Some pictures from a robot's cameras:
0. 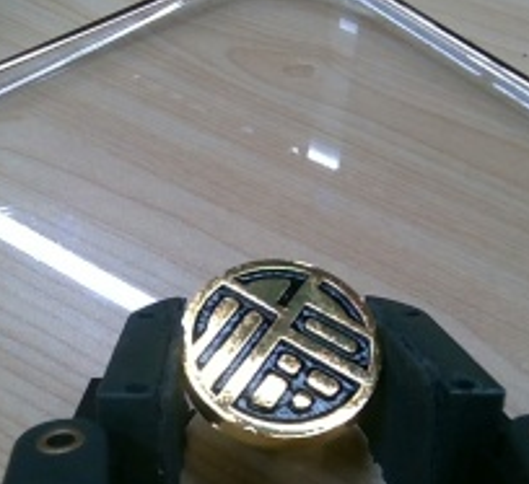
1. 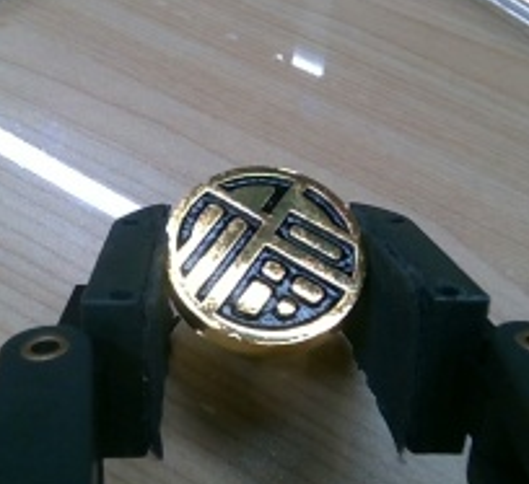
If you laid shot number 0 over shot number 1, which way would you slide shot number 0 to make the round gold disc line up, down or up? Up.
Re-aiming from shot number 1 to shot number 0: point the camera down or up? Up.
